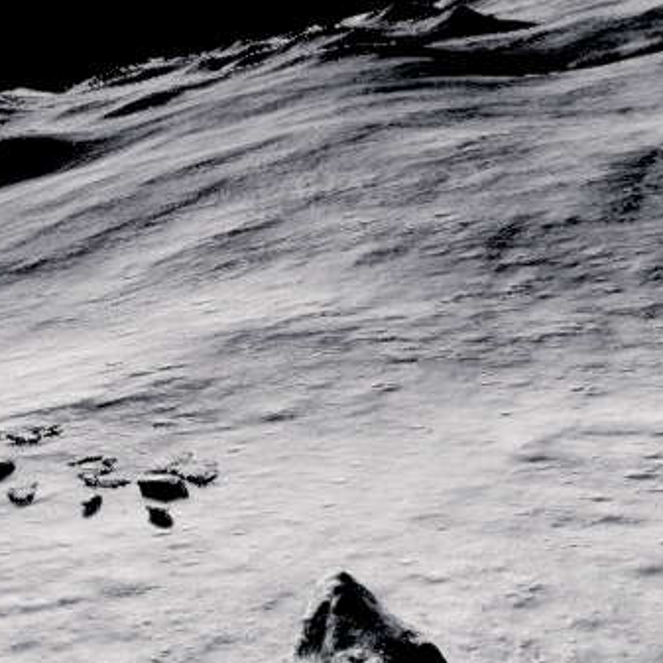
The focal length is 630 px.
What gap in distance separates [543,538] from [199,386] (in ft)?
47.9

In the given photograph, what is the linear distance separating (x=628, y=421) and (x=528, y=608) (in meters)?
10.8

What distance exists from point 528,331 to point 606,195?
872 inches

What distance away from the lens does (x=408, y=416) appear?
68.8 feet

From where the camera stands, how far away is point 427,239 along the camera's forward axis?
44.1 meters

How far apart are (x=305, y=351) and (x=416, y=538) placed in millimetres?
14525

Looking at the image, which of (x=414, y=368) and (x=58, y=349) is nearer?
(x=414, y=368)

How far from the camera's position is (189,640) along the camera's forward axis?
32.5ft

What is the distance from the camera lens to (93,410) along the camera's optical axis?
2290 centimetres

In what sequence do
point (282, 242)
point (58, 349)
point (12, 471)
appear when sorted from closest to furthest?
point (12, 471) < point (58, 349) < point (282, 242)

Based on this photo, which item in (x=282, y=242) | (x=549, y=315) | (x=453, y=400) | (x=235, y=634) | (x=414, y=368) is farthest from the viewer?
(x=282, y=242)

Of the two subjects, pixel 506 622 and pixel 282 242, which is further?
pixel 282 242

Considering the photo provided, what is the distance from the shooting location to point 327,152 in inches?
3088

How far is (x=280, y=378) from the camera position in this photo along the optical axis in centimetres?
2466

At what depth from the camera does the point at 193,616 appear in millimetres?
10537

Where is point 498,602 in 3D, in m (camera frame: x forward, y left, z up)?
(11.39, -2.91, -4.86)

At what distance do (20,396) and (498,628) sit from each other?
22.1 m

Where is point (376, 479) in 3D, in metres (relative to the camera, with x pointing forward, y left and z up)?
(16.66, -1.11, -3.92)

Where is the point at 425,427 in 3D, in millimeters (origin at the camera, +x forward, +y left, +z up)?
(20073, -2804, -3063)

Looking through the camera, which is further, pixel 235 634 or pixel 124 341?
pixel 124 341

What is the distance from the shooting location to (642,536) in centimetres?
1403

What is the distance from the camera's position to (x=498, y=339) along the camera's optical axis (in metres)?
28.0

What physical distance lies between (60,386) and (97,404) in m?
3.96
